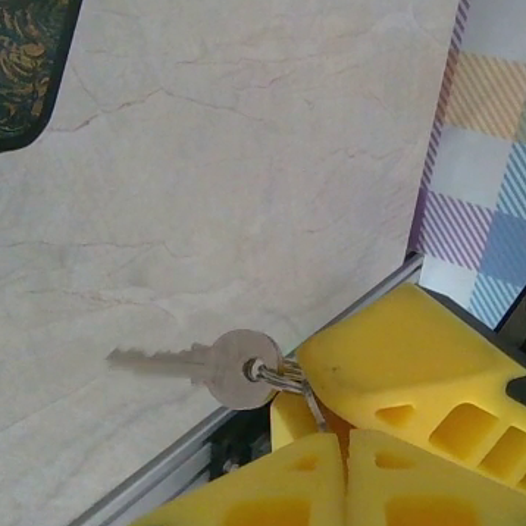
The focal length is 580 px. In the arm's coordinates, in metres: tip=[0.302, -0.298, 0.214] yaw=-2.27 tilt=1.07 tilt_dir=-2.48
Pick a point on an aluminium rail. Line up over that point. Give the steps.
Aluminium rail: at (137, 490)
Where the gripper would land: left of the image
Offset right in the image ≈ 0.068 m
Offset up in the image ≈ -0.276 m
Image right, in the arm's axes = (cos(yaw), sin(yaw)) = (cos(-2.27), sin(-2.27)) = (-0.644, -0.765)
Image up, in the arm's axes = (-sin(yaw), cos(yaw)) = (0.765, -0.644)
Move = offset right × image right + offset up × image up = 0.068 × (-0.644, -0.765) + (-0.276) × (0.765, -0.644) = (-0.255, 0.126) m
Goal = tip + move = (0.302, -0.298) + (-0.255, 0.126) = (0.047, -0.172) m
Distance to move = √((-0.255)² + 0.126²) = 0.284 m
Lined up before moving (within 0.02 m)? 0.284 ≥ 0.02, so no
